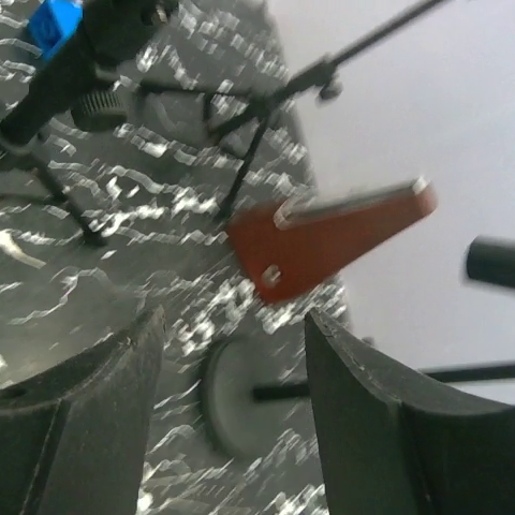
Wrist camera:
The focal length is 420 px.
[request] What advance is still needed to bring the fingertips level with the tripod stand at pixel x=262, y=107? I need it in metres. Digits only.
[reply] 0.305
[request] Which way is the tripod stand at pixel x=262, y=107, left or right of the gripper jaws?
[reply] right
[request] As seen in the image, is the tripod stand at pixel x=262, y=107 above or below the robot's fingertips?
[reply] above
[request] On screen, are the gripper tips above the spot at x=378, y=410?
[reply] yes
